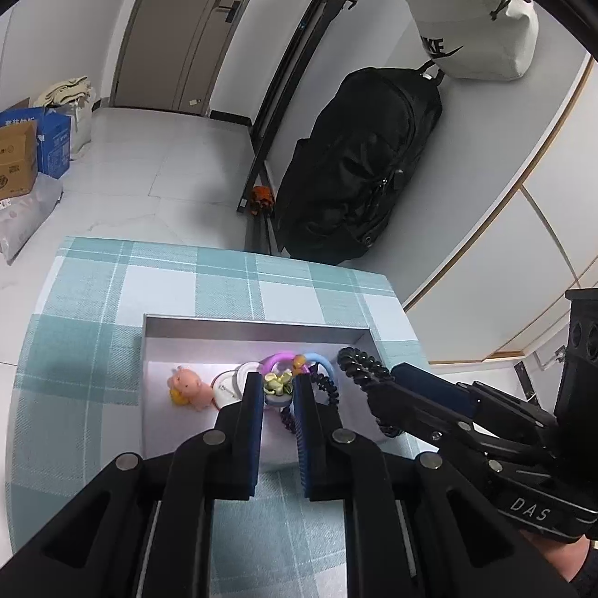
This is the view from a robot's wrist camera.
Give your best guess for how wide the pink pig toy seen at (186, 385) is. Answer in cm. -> 3.3 centimeters.
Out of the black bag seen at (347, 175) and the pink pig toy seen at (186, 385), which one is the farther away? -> The black bag.
